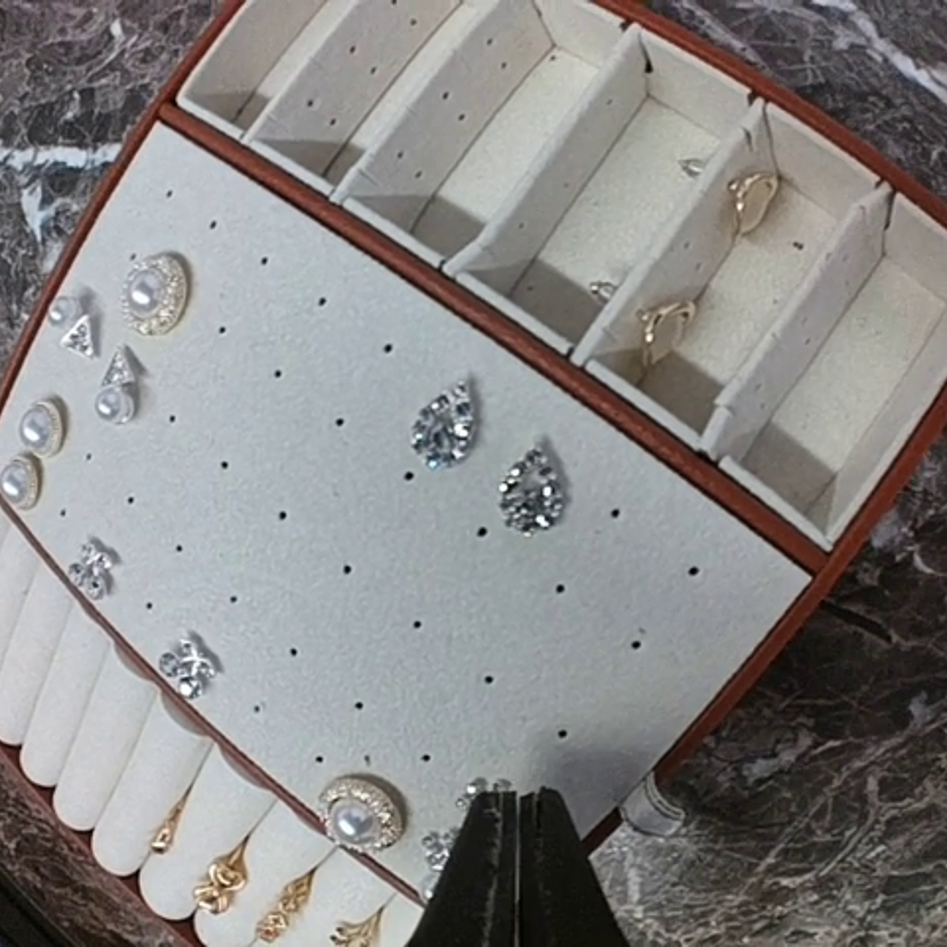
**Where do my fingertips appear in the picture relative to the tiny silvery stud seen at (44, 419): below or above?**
below

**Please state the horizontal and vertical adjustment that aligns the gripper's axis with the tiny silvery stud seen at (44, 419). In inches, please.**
3.8 in to the left; 1.9 in up

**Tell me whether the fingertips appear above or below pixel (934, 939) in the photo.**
above

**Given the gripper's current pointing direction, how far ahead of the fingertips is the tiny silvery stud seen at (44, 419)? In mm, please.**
45 mm

